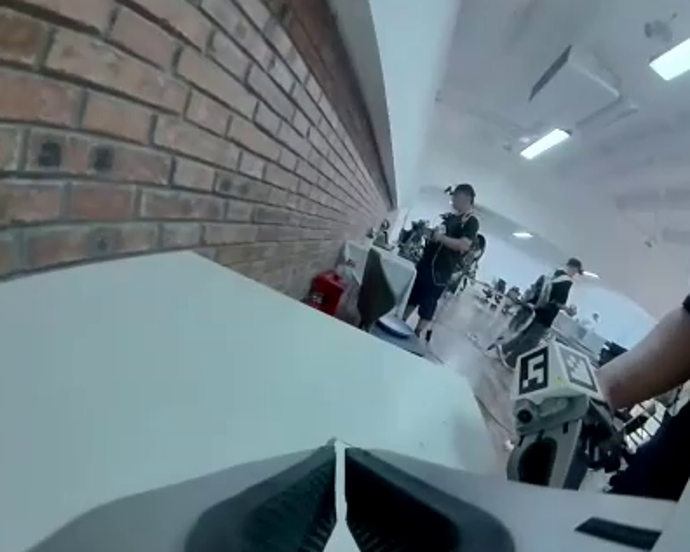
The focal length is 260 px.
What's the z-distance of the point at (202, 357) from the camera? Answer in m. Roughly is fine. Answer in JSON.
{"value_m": 0.24}

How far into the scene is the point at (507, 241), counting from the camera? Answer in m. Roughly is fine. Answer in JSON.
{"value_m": 4.17}

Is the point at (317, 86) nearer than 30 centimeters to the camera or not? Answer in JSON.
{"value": false}

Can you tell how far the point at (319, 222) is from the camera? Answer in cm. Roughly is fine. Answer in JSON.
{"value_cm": 131}

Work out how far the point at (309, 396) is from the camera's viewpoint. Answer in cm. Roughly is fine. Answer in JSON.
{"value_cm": 25}

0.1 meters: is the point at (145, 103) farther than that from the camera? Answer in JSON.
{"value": true}

